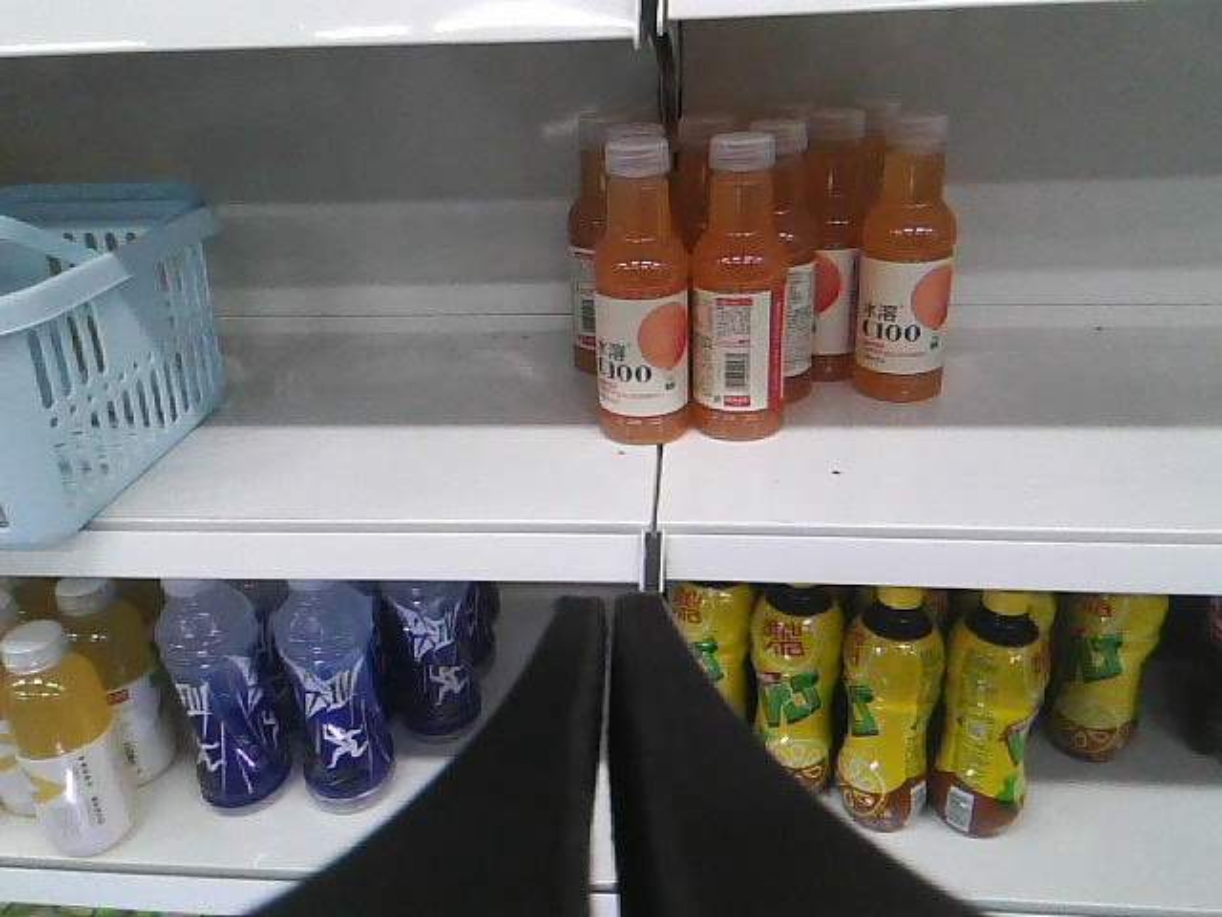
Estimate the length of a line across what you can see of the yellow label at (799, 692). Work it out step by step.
Actual size: about 5.4 cm
Endpoints: (757, 690), (831, 694)
Size in pixels = sqrt((831 - 757)^2 + (694 - 690)^2) = 74 px
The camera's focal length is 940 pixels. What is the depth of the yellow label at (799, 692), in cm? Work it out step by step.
Distance from the camera = focal length * actual size / size in pixels = 940 * 5.4 / 74 = 68.6 cm
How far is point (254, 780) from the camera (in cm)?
74.1
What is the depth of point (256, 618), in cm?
71.6
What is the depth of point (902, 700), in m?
0.65
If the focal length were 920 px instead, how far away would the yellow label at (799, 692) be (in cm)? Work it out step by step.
Distance from the camera = focal length * actual size / size in pixels = 920 * 5.4 / 74 = 67.1 cm
